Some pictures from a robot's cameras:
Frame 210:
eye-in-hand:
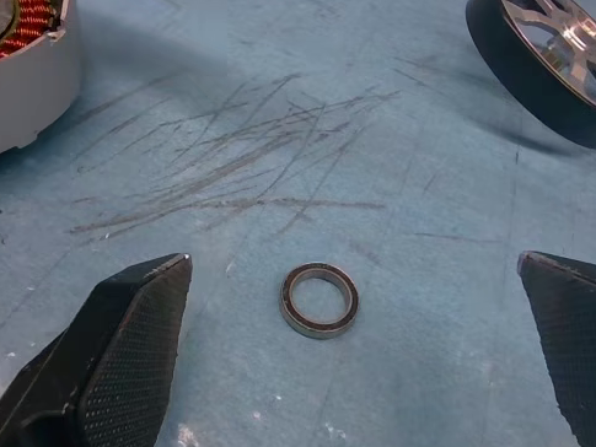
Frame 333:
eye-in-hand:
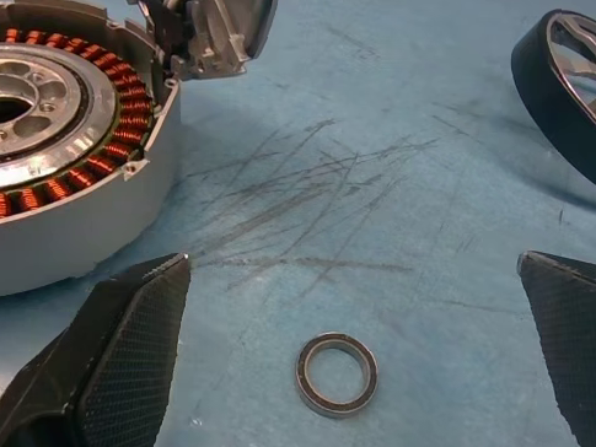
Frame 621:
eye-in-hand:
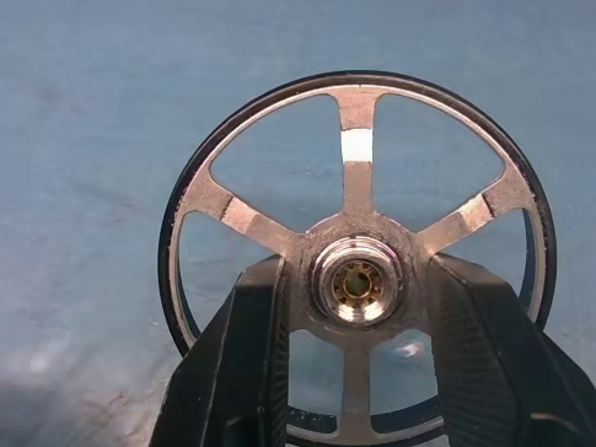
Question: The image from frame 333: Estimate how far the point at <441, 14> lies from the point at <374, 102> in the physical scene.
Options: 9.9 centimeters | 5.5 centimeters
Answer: 9.9 centimeters

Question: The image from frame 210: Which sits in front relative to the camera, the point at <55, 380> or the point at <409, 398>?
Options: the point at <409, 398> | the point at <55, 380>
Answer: the point at <55, 380>

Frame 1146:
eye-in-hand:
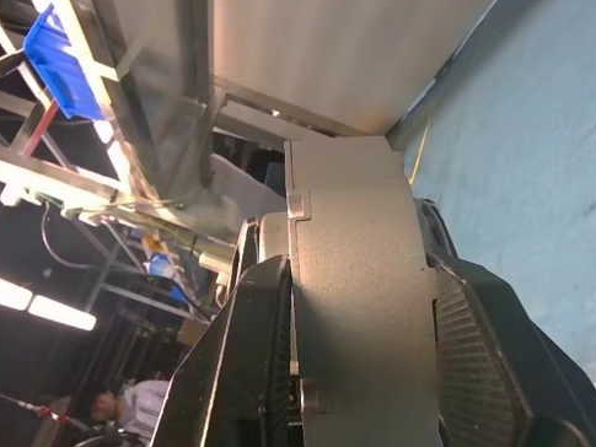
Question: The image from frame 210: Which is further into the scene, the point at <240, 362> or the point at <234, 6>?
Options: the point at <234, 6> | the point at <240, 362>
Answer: the point at <234, 6>

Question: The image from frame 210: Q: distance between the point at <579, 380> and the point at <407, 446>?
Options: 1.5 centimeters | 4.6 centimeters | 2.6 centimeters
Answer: 4.6 centimeters

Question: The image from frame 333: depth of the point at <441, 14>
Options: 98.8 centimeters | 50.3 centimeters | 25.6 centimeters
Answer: 25.6 centimeters

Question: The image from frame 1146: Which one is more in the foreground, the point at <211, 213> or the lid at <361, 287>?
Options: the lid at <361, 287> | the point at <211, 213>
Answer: the lid at <361, 287>

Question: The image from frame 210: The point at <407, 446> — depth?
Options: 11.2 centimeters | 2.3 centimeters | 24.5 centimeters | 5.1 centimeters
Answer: 11.2 centimeters

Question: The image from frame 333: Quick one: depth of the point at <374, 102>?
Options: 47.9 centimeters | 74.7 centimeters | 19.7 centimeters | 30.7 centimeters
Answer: 19.7 centimeters

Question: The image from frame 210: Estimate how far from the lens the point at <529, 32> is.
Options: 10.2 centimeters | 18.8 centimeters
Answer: 18.8 centimeters

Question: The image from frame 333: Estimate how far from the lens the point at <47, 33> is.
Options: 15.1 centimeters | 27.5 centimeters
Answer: 15.1 centimeters

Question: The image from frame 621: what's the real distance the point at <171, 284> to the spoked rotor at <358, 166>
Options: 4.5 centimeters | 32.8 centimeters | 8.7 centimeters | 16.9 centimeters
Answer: 4.5 centimeters

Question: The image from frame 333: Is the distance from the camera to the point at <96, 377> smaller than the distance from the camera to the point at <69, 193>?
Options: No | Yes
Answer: Yes

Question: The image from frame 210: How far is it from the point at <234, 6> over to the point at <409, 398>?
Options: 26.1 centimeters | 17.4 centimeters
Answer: 17.4 centimeters

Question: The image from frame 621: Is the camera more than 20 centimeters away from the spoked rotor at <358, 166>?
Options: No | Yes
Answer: No

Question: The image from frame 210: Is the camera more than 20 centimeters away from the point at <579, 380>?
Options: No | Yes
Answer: No

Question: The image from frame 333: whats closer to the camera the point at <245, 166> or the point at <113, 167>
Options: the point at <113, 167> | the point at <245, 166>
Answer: the point at <113, 167>

